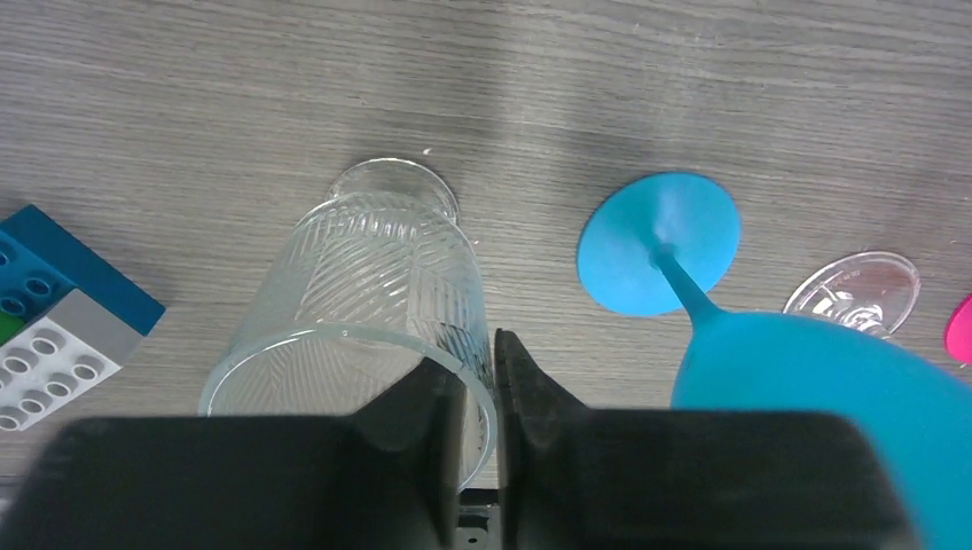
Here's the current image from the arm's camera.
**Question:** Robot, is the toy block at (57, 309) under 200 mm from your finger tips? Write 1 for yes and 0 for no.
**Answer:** 1

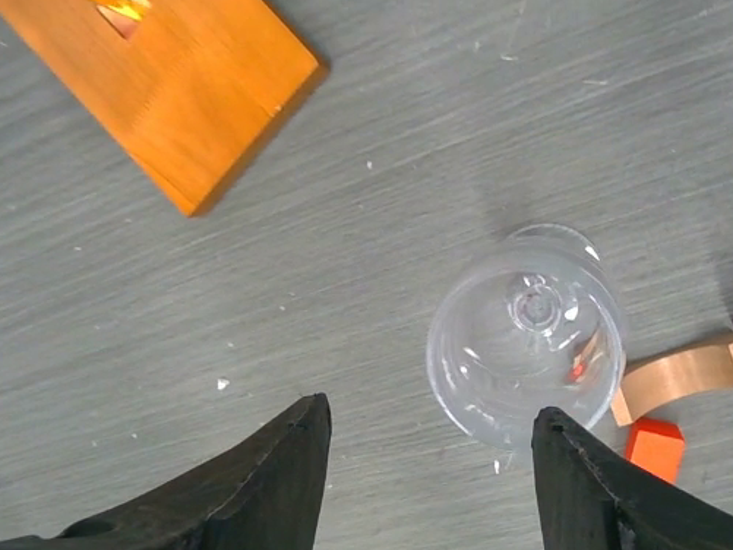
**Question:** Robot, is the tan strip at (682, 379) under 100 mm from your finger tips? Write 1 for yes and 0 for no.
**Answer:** 0

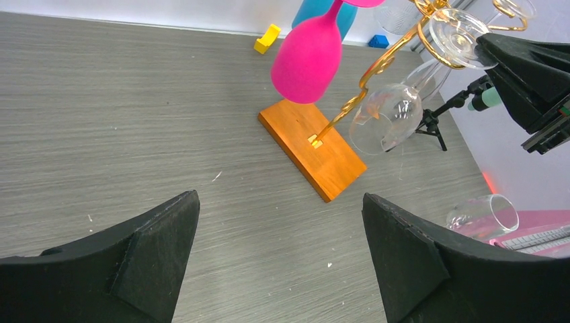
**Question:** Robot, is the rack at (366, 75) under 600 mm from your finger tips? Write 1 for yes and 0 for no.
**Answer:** 1

